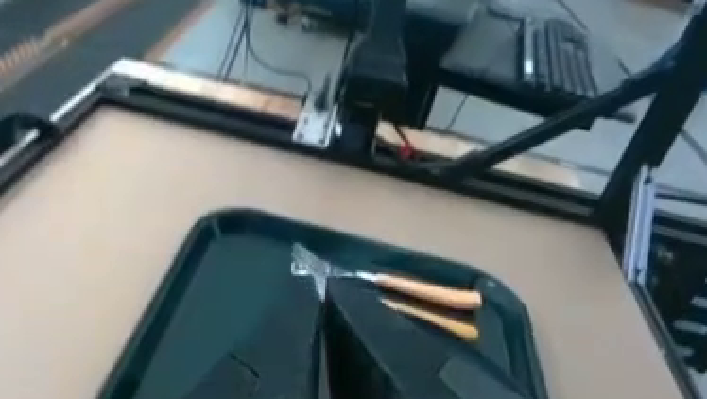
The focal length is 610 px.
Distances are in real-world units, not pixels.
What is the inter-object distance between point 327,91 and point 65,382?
2.141 feet

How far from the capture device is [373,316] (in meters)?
0.09

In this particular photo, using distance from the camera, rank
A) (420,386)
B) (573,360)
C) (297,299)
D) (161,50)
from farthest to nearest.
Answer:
(161,50) > (573,360) > (297,299) > (420,386)

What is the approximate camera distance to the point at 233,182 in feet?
2.46

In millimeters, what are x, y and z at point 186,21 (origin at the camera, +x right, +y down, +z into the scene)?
(-985, -1045, 3493)

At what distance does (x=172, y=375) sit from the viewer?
482 mm

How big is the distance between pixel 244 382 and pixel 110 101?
85.0 cm

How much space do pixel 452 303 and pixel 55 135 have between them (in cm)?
50.7

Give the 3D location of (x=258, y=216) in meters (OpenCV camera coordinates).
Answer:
(-0.106, 0.019, 0.667)

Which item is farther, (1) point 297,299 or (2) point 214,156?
(2) point 214,156

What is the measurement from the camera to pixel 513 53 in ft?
4.16

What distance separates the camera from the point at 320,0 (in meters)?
1.17

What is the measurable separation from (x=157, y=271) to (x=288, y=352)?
1.764ft

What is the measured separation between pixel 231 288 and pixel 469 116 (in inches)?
30.11

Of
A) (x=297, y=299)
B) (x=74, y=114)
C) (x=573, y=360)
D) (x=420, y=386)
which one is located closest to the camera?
(x=420, y=386)

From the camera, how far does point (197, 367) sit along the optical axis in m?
0.49

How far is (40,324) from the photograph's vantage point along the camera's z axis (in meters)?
0.48

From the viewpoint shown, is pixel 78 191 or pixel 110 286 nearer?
pixel 110 286

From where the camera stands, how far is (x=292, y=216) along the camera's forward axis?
28.36 inches

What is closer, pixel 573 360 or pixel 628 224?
pixel 573 360

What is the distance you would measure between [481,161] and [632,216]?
0.20 m

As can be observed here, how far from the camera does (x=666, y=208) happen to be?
1019mm

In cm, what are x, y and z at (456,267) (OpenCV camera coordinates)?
(10.9, 7.4, 69.2)
